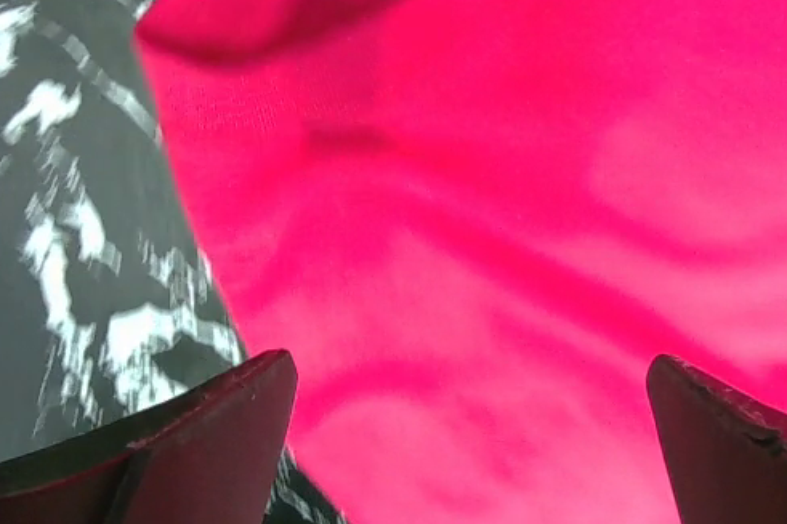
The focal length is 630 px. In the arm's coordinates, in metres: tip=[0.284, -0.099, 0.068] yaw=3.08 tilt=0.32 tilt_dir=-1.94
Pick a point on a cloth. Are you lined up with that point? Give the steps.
Cloth: at (505, 151)
Going straight down, the gripper lands at: (453, 246)
Error right in the image ≈ 0.015 m
Error up in the image ≈ 0.032 m
Image right, in the arm's axes = (cos(yaw), sin(yaw)) = (cos(3.08), sin(3.08)) = (-0.998, 0.062)
Image up, in the arm's axes = (-sin(yaw), cos(yaw)) = (-0.062, -0.998)
Move = error right × image right + error up × image up = 0.015 × (-0.998, 0.062) + 0.032 × (-0.062, -0.998) = (-0.017, -0.031) m
Target = tip + move = (0.284, -0.099) + (-0.017, -0.031) = (0.267, -0.130) m
Distance to move = √((-0.017)² + (-0.031)²) = 0.035 m
Lined up (within 0.02 m)? 0.035 ≥ 0.02, so no
